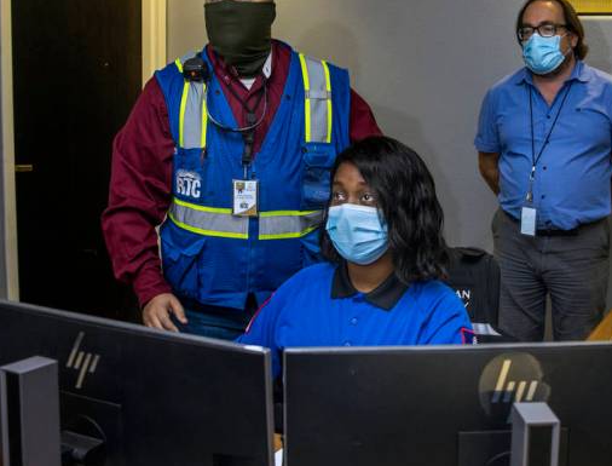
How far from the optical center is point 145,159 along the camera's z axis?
7.58 feet

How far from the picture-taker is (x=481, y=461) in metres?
1.02

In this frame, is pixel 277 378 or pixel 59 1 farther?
pixel 59 1

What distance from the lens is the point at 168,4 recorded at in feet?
13.9

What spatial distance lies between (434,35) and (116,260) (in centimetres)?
202

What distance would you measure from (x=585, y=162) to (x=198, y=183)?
1.46m

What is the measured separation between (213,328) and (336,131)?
0.65 metres

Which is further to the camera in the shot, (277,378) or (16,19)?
(16,19)

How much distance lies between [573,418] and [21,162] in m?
2.98

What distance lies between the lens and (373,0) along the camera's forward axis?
3.79 meters

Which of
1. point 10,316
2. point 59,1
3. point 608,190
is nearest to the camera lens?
point 10,316

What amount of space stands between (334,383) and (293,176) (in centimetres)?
132

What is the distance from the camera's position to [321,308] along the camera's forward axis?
1722 millimetres

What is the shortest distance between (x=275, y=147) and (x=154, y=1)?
2.22 m

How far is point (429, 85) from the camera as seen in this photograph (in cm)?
373

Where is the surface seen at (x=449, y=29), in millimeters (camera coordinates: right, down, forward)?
(639, -907, 3649)

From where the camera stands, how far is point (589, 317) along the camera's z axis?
3.00 meters

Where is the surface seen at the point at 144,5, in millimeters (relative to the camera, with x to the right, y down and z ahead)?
(-803, -1134, 4155)

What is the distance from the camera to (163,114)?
7.52 ft

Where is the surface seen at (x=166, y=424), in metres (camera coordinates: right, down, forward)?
(-0.18, 0.24, 1.08)

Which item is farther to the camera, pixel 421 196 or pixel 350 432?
pixel 421 196

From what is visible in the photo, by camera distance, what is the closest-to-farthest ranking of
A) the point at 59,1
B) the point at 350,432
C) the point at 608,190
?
the point at 350,432, the point at 608,190, the point at 59,1

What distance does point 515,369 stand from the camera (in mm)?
1000
